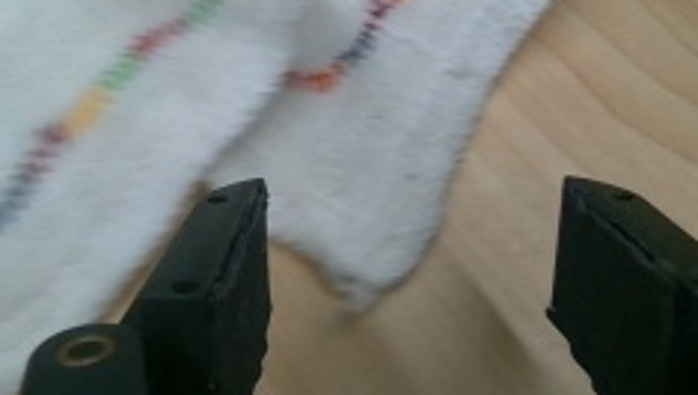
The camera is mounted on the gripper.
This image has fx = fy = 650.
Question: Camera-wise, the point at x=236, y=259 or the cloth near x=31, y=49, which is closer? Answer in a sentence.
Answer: The nearer to the camera, of the point at x=236, y=259 and the cloth near x=31, y=49, is the point at x=236, y=259.

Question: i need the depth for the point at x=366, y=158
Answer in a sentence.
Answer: Seen from the camera, the point at x=366, y=158 lies at a depth of 12.8 cm.

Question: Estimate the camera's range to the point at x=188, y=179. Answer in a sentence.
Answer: Seen from the camera, the point at x=188, y=179 lies at a depth of 12.5 cm.

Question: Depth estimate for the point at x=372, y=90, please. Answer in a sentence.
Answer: The z-distance from the camera to the point at x=372, y=90 is 13.4 cm.

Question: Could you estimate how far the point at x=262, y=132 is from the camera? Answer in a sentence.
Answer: From the viewpoint of this photo, the point at x=262, y=132 is 12.9 cm away.

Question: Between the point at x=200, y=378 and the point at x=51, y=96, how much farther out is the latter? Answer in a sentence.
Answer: From the camera, the point at x=51, y=96 is more distant than the point at x=200, y=378 by 6.3 cm.

